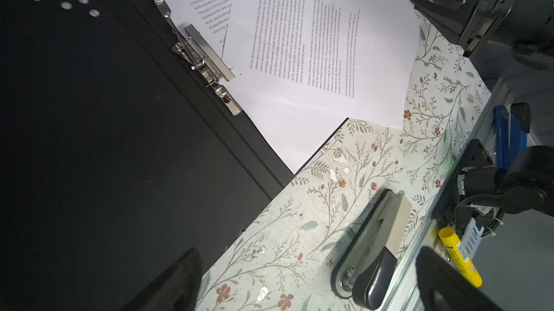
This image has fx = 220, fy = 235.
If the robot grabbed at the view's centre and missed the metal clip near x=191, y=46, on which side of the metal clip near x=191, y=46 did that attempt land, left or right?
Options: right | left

right

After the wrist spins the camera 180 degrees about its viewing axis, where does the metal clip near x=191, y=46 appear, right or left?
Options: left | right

right

